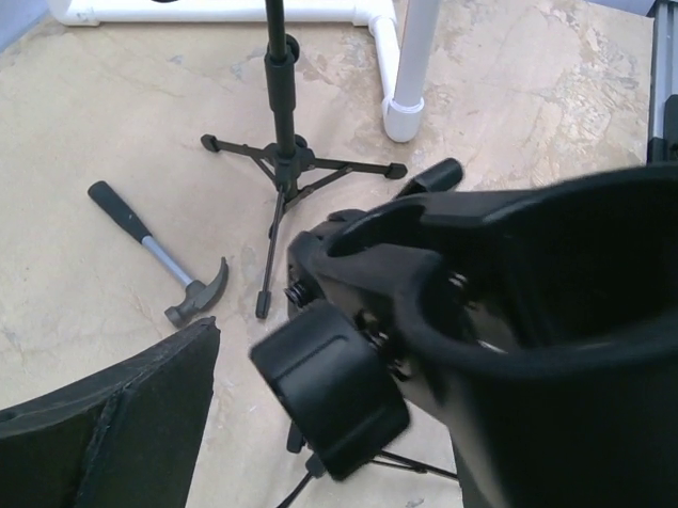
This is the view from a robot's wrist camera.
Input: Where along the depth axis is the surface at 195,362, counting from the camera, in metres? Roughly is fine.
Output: Somewhere near 0.12 metres.
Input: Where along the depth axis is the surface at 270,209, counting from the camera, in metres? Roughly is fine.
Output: Somewhere near 0.42 metres.
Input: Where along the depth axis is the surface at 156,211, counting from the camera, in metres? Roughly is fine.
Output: Somewhere near 0.42 metres.
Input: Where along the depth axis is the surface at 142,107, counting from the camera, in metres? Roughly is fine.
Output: Somewhere near 0.48 metres.
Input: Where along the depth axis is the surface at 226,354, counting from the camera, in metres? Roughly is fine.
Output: Somewhere near 0.35 metres.
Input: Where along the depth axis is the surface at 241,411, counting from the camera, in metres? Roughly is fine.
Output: Somewhere near 0.33 metres.
